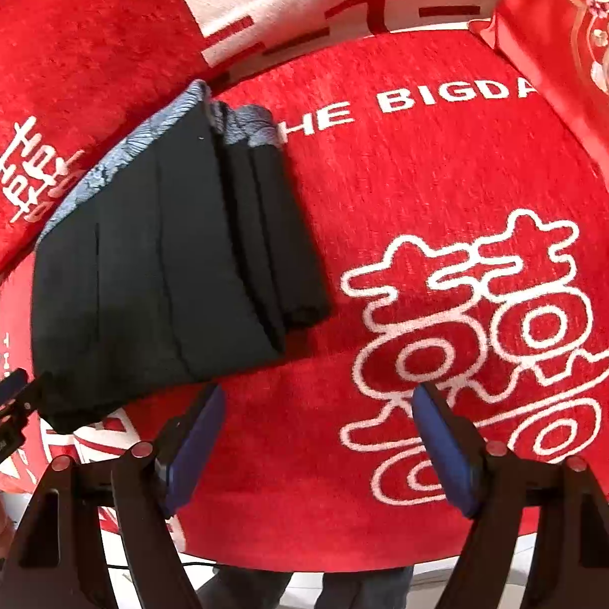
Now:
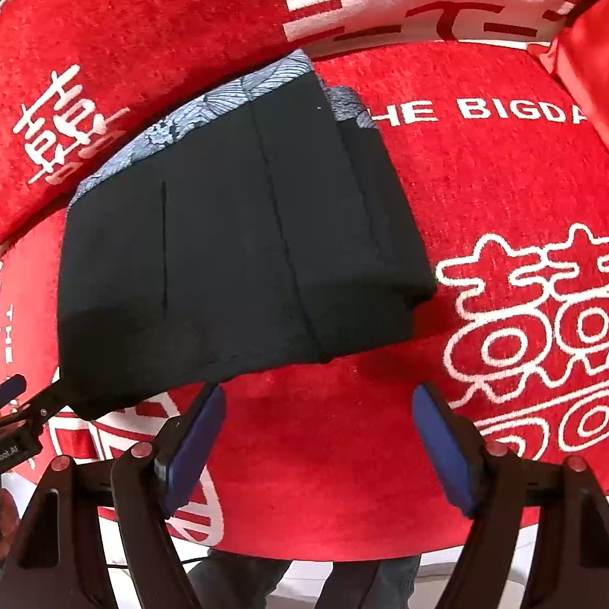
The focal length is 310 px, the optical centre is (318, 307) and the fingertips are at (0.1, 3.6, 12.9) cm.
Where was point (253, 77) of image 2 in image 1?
[158, 115]
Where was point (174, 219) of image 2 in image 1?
[102, 258]
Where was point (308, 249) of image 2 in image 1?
[182, 278]
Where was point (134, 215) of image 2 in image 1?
[77, 255]
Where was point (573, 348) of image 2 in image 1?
[517, 356]
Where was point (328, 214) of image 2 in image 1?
[198, 242]
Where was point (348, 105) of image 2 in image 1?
[244, 125]
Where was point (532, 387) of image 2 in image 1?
[464, 403]
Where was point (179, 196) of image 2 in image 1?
[105, 236]
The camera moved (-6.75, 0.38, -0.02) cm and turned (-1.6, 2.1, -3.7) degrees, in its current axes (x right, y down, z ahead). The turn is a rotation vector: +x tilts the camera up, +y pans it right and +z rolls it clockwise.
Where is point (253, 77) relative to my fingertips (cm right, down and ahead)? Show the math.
Match in image 1: (158, 115)
Lens distortion: too large to triangulate
Depth by eye ≈ 15.7 cm
Right of the camera ≈ -4.2 cm
Down from the camera ≈ -15.0 cm
Offset = (right, down, depth) - fingertips = (-4.2, -15.0, 15.7) - (0.1, 3.6, 12.9) = (-4.3, -18.6, 2.8) cm
Between the fingers? no
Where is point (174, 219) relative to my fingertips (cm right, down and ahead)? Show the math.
Match in image 1: (102, 258)
Lens distortion: too large to triangulate
Depth by eye ≈ 16.7 cm
Right of the camera ≈ -8.7 cm
Down from the camera ≈ -5.3 cm
Offset = (right, down, depth) - fingertips = (-8.7, -5.3, 16.7) - (0.1, 3.6, 12.9) = (-8.8, -8.9, 3.8) cm
Between the fingers? no
